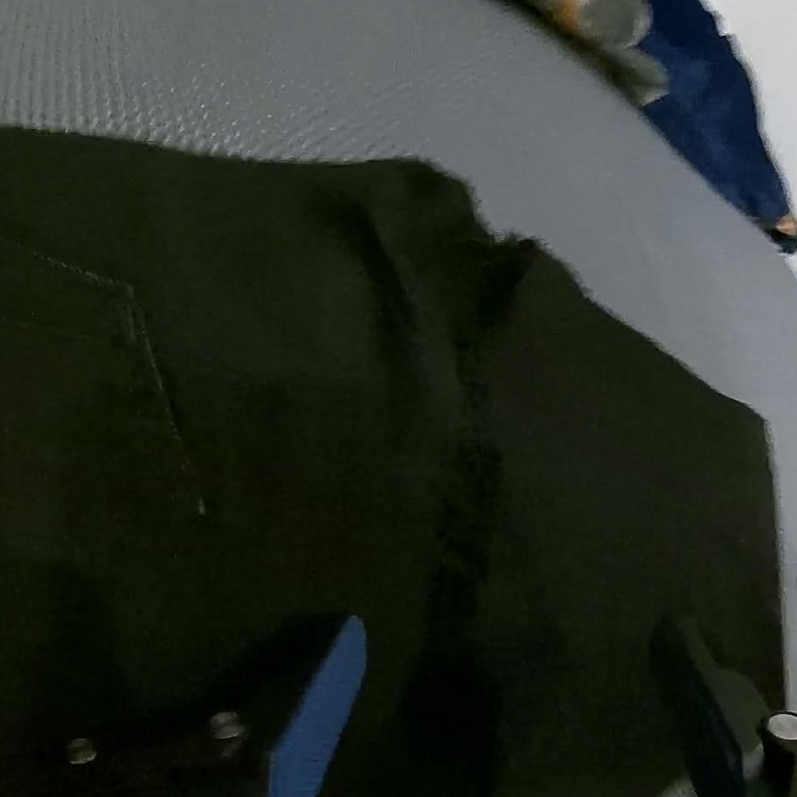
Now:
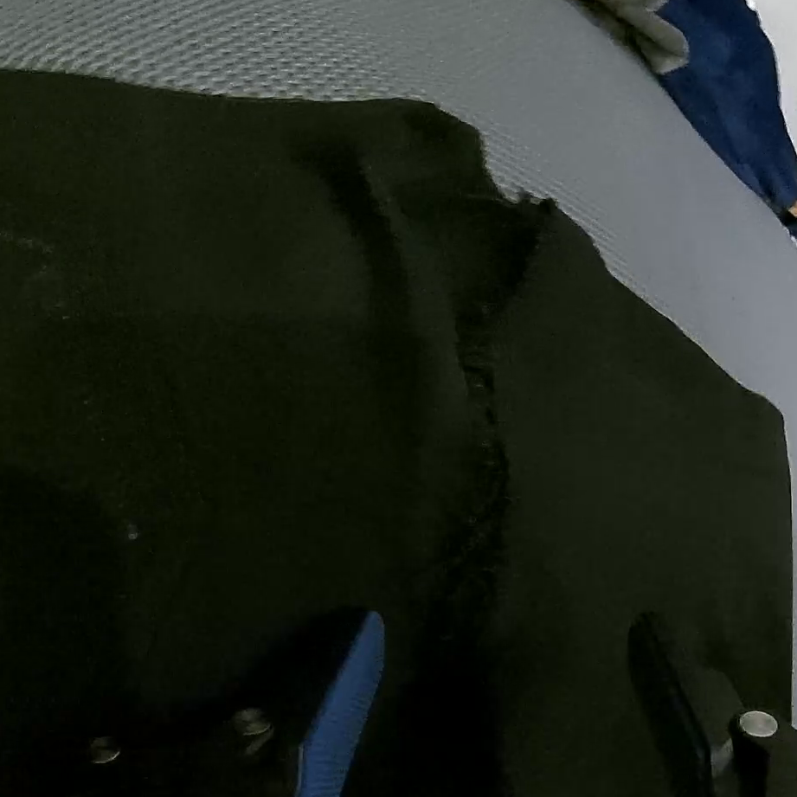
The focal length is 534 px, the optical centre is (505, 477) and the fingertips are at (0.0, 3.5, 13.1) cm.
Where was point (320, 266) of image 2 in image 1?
[331, 309]
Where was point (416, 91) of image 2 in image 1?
[416, 146]
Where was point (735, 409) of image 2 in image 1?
[720, 419]
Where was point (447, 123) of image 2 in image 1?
[447, 175]
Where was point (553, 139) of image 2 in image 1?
[542, 180]
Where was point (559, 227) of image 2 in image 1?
[544, 260]
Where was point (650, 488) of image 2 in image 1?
[642, 487]
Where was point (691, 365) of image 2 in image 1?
[676, 381]
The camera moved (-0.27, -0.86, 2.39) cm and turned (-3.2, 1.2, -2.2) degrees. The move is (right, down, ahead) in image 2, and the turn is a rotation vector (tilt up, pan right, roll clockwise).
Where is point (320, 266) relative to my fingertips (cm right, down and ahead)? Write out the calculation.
Match in image 1: (331, 309)
Lens distortion: too large to triangulate
Depth by eye ≈ 11.5 cm
Right of the camera ≈ -4.4 cm
Down from the camera ≈ -5.0 cm
From the fingertips = (right, down, depth) - fingertips = (-4.4, -5.0, 11.5) - (0.0, 3.5, 13.1) = (-4.4, -8.5, -1.6) cm
Between the fingers? no
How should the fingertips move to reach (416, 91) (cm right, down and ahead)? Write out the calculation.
Match in image 1: (416, 146)
Lens distortion: too large to triangulate
Depth by eye ≈ 15.7 cm
Right of the camera ≈ -3.3 cm
Down from the camera ≈ -14.2 cm
From the fingertips = (right, down, depth) - fingertips = (-3.3, -14.2, 15.7) - (0.0, 3.5, 13.1) = (-3.3, -17.7, 2.6) cm
Between the fingers? no
